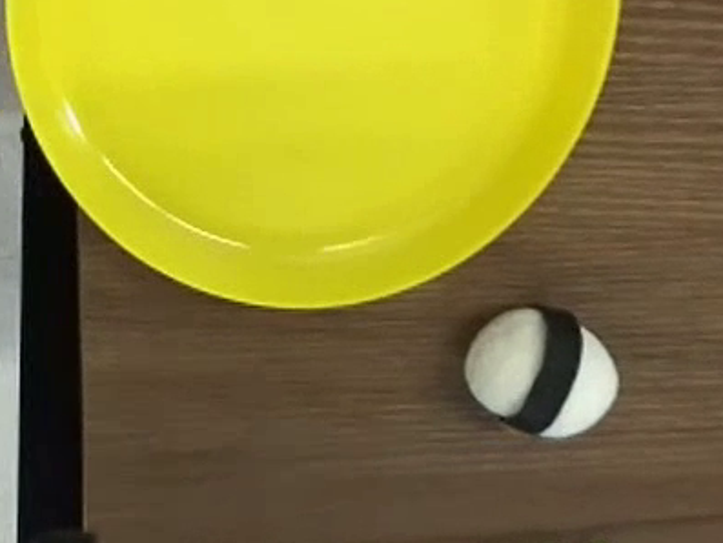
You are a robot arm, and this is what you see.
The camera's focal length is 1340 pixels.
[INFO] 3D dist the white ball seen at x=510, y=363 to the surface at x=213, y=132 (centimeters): 12
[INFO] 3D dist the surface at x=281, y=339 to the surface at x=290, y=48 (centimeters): 9
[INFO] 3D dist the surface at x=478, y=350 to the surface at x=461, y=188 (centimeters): 5
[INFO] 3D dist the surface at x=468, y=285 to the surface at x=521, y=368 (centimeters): 4
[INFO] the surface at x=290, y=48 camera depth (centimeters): 41
